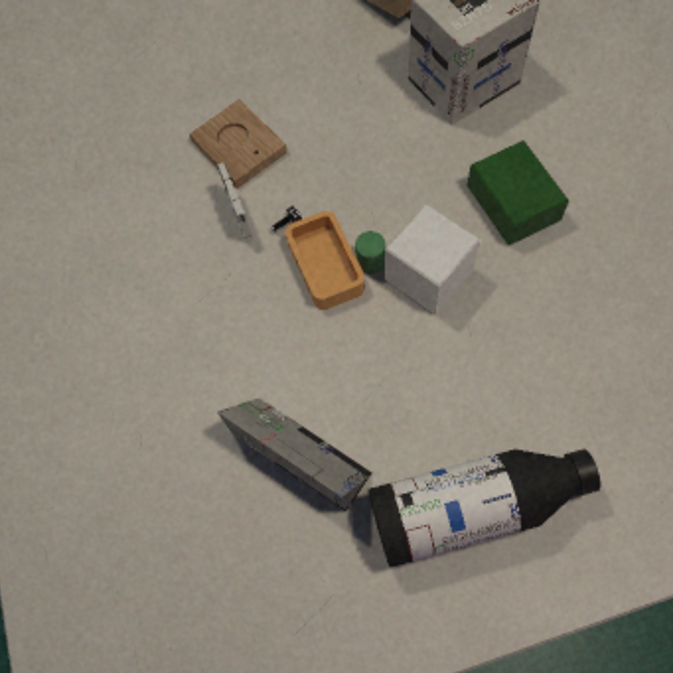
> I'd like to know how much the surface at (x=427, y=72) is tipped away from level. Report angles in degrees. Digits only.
90
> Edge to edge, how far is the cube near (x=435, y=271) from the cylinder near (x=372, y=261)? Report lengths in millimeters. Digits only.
7
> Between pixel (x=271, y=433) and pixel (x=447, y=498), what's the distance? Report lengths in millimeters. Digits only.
130
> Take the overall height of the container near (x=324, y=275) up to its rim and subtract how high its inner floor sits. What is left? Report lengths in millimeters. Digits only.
15
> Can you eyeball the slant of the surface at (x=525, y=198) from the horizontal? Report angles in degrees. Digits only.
0
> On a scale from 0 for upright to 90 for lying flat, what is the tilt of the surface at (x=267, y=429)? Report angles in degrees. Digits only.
32
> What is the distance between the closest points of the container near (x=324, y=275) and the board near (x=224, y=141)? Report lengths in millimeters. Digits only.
70
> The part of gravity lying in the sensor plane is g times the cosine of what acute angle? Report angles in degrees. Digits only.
67
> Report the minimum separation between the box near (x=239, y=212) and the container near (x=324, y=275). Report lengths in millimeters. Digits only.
30
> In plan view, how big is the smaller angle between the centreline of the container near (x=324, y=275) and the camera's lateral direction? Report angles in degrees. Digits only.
67
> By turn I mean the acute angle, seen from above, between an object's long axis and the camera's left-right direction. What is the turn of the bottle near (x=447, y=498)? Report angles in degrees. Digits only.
15
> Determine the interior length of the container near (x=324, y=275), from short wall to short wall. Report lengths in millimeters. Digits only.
65
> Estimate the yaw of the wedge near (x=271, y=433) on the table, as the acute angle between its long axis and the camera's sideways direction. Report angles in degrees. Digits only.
35
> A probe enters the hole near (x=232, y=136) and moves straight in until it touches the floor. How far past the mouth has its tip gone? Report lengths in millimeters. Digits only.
4
